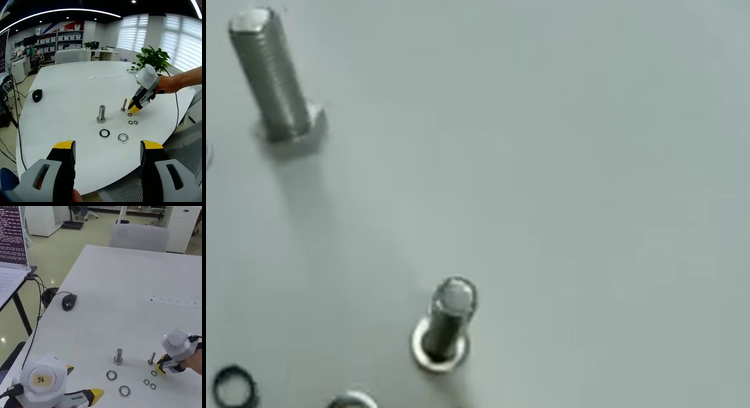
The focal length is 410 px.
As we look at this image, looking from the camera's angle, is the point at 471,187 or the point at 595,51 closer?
the point at 471,187

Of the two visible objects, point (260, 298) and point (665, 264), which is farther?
point (665, 264)

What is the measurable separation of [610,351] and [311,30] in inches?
8.97

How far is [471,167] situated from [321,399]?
10.9 centimetres

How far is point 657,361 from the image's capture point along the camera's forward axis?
143 millimetres

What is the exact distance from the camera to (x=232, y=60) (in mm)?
198

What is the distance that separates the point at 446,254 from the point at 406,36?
0.135 metres

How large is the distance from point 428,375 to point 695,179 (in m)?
0.161

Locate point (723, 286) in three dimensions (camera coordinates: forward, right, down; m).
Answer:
(0.165, 0.117, 0.034)

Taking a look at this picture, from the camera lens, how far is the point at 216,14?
0.223 m

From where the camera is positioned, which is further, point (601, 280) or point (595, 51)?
point (595, 51)

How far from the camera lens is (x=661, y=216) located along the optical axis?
178 mm

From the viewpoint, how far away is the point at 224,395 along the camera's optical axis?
113mm

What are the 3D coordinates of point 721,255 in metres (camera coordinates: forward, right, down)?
(0.173, 0.119, 0.021)

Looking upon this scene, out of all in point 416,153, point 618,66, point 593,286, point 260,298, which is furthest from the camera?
point 618,66

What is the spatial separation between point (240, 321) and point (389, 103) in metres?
0.119

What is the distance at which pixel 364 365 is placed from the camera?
128mm

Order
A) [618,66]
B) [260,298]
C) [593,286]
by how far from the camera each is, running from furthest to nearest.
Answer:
[618,66]
[593,286]
[260,298]

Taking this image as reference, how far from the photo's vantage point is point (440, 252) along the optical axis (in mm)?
154

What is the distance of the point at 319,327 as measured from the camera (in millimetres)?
132

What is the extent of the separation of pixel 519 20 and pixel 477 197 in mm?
136

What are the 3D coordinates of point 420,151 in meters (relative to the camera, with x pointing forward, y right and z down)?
(0.177, -0.024, -0.023)

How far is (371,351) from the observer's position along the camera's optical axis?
131 mm
